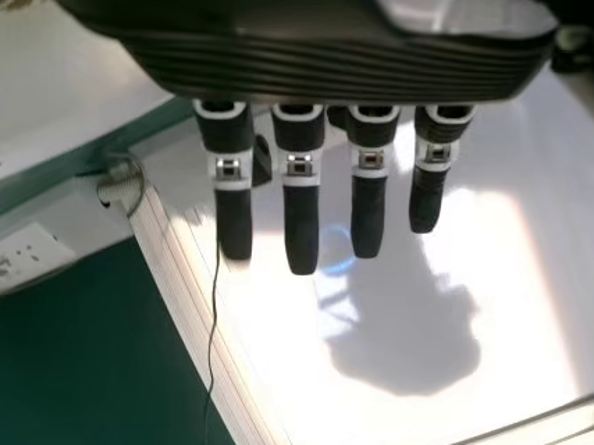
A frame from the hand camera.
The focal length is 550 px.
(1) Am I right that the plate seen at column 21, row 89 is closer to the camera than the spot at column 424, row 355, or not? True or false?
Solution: True
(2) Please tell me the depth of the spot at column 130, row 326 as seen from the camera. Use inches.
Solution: Close to 26.4 in.
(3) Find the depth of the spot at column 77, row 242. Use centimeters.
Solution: I'd estimate 61.8 cm.
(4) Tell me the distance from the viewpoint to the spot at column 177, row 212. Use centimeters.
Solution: Approximately 62.7 cm.
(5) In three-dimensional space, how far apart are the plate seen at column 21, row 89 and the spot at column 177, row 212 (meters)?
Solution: Looks like 0.397 m.
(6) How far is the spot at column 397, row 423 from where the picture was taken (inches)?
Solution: That's 25.0 in.
